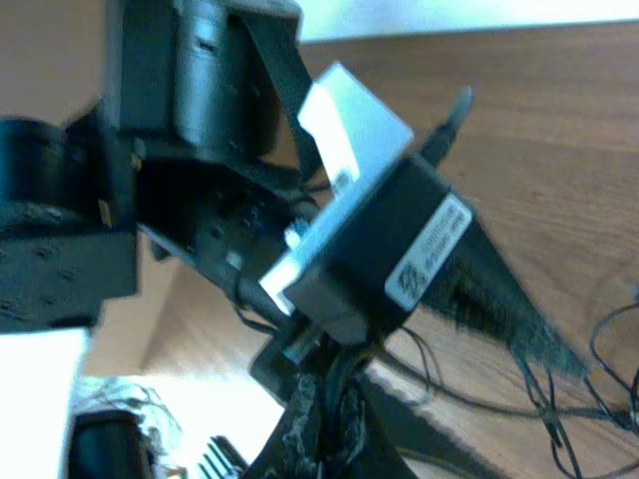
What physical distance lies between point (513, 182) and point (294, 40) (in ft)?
1.369

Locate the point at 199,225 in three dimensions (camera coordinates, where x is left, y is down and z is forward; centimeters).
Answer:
(5.2, -0.6, 18.8)

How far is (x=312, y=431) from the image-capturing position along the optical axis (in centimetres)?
6.8

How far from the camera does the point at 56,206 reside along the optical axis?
0.538ft

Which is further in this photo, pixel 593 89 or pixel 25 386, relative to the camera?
pixel 593 89

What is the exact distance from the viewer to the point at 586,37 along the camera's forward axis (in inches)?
19.13

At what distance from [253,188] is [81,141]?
0.084 m

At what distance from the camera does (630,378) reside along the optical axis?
378mm

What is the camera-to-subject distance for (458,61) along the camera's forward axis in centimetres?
60.6

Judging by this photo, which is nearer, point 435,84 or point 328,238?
point 328,238

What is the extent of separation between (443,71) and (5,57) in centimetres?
72.4

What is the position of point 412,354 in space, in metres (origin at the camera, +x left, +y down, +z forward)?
(-0.117, 0.145, 0.539)

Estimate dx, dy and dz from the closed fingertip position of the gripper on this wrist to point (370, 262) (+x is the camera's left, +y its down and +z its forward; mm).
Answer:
(-7, -30, -4)

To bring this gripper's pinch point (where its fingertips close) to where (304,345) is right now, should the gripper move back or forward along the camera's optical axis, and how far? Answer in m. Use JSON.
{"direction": "forward", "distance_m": 0.056}

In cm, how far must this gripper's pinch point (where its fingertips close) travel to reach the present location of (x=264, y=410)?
65.5

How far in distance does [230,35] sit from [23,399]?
18.9cm

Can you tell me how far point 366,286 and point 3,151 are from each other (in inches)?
6.52

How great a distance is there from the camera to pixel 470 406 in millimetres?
472

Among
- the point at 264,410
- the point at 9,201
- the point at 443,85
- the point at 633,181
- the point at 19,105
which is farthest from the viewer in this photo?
the point at 19,105

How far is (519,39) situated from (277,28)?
0.513 metres

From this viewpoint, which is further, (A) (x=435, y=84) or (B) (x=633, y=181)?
(A) (x=435, y=84)

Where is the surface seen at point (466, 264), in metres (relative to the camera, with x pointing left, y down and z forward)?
(-0.055, 0.009, 0.159)

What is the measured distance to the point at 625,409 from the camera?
0.375m

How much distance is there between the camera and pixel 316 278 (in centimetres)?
9.5

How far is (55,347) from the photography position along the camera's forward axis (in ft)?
0.624

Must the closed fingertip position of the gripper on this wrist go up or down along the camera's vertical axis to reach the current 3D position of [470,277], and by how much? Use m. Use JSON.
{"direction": "up", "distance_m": 0.020}

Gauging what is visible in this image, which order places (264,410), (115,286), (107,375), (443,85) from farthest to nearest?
(107,375) > (264,410) > (443,85) > (115,286)
